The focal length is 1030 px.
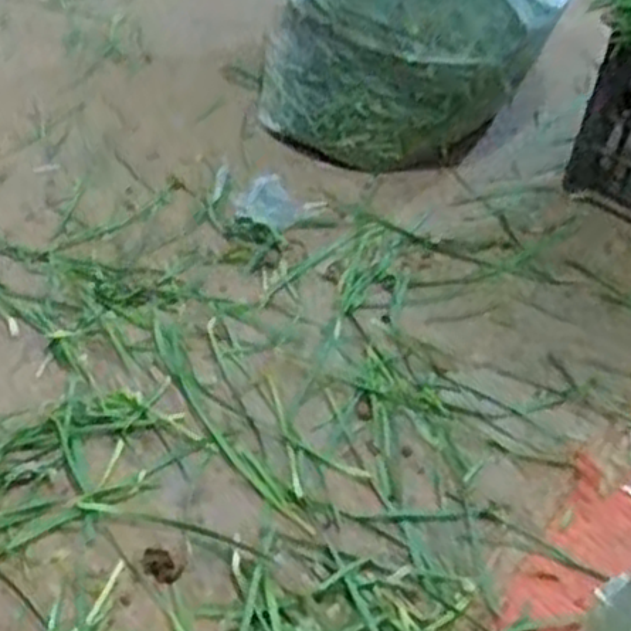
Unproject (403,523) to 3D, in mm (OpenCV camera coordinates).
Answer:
(91, 218, 1093)

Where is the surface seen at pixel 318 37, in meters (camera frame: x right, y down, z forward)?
(0.004, -0.406, 1.506)

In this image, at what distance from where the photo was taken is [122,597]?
3.216 ft

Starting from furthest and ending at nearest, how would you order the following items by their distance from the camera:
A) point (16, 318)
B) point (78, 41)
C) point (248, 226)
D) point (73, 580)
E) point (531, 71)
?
point (78, 41)
point (531, 71)
point (248, 226)
point (16, 318)
point (73, 580)

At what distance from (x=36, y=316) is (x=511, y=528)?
608 mm

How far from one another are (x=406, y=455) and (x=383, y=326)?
0.210 metres

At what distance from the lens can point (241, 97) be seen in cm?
169.1

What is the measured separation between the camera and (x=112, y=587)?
3.249 feet

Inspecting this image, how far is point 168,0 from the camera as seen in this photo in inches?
77.70

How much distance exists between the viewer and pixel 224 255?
1.383m

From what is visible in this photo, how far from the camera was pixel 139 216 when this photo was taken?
1.434 meters

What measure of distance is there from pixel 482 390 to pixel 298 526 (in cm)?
31.4

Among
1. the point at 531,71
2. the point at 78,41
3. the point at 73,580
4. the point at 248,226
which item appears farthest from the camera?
the point at 78,41

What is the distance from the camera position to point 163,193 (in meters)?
1.482

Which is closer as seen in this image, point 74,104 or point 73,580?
point 73,580

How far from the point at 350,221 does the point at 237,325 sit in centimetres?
27.2

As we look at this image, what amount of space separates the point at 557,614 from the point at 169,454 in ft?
1.402

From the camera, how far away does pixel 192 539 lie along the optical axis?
103.5 cm

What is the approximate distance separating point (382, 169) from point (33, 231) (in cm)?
53.9

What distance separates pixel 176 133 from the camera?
1592mm

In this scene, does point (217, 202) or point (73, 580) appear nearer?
point (73, 580)

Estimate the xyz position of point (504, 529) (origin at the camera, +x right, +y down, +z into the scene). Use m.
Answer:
(0.197, 0.224, 1.101)

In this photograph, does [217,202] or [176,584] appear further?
[217,202]
